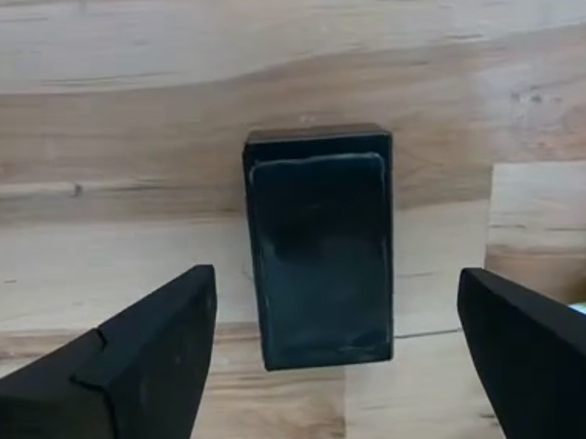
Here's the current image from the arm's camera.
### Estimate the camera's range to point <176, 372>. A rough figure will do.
Close to 8 cm.

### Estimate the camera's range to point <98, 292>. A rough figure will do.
Close to 15 cm.

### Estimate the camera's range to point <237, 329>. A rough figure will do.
Close to 15 cm.

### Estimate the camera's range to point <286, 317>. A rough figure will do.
Close to 14 cm.

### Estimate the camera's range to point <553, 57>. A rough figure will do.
Close to 13 cm.

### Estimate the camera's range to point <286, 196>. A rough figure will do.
Close to 12 cm.

